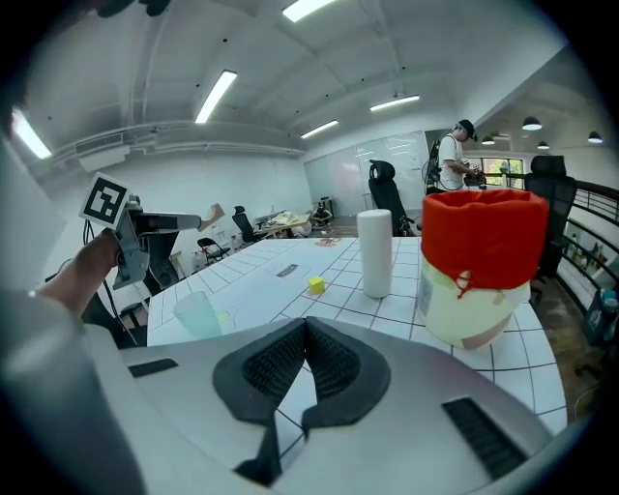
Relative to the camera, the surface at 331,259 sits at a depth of 0.5m.
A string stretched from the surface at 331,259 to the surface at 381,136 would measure 4.9m.
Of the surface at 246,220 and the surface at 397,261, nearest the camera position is the surface at 397,261.
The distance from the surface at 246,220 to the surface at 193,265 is 1.6m.
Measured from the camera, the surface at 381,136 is 3.5m away.
